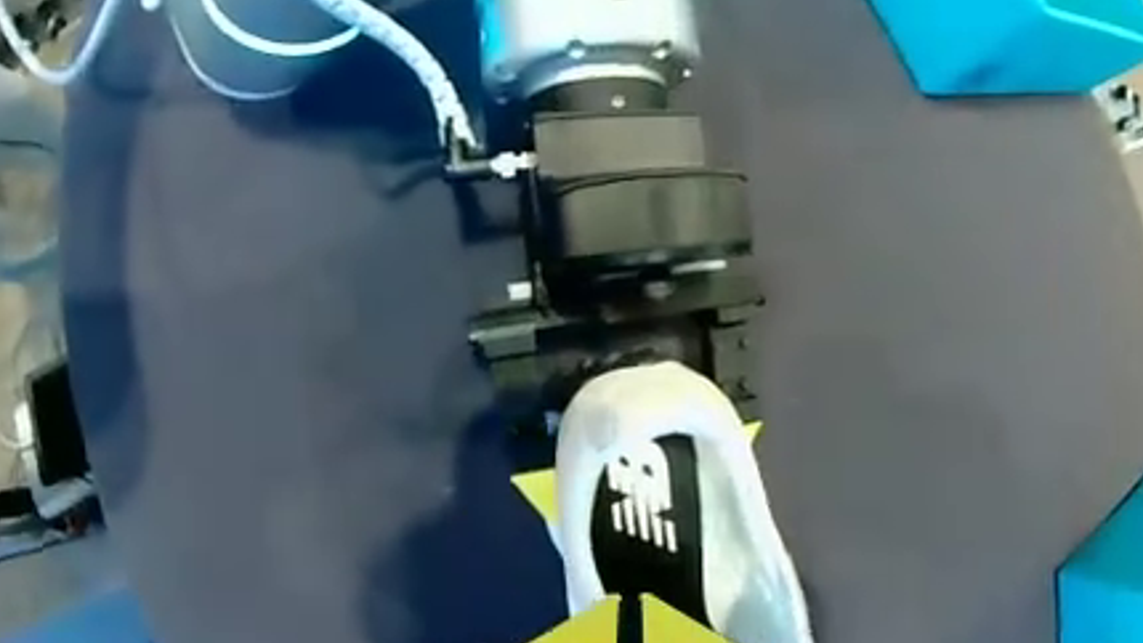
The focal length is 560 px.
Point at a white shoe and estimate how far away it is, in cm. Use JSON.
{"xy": [697, 538], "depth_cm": 26.3}
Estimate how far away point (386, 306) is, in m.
0.274
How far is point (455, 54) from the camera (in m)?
0.282
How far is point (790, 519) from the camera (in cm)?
31.5
